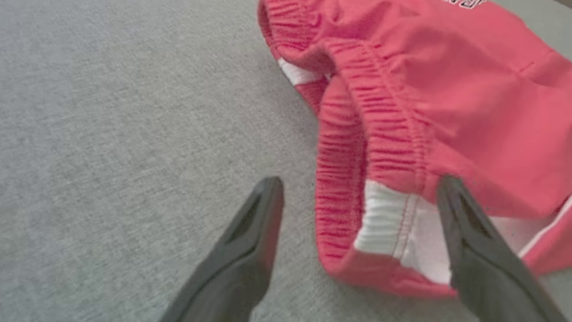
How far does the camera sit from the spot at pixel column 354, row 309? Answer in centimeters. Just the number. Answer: 13
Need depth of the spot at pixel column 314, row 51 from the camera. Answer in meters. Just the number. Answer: 0.15
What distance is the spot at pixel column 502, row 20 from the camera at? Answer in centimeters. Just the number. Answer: 24
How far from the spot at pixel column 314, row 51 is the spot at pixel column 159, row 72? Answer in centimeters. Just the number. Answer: 9
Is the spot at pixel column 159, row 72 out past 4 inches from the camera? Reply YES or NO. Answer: YES
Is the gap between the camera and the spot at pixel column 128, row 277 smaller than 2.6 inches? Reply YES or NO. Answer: NO
